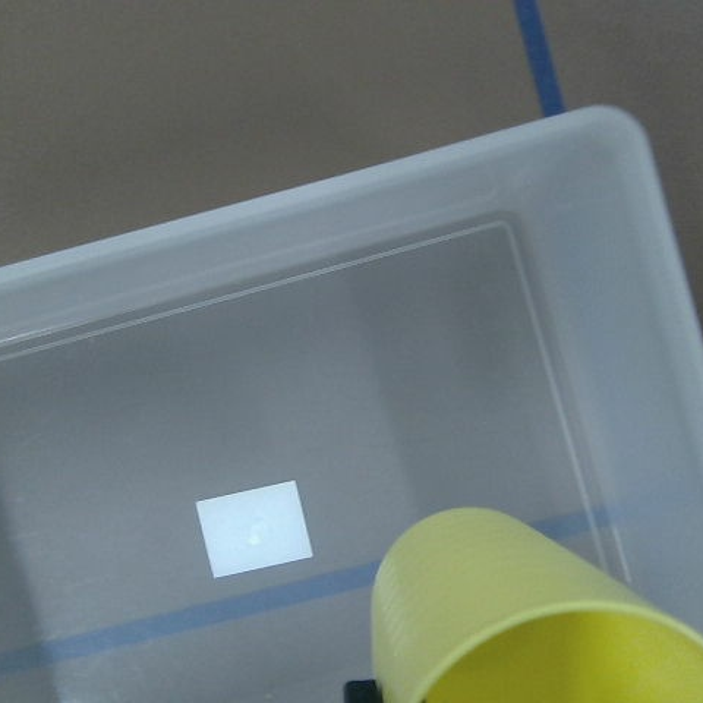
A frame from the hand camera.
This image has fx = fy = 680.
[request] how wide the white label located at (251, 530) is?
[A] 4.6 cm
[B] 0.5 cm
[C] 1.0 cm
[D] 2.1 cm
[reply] A
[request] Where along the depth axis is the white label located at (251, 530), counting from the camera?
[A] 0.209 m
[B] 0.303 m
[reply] B
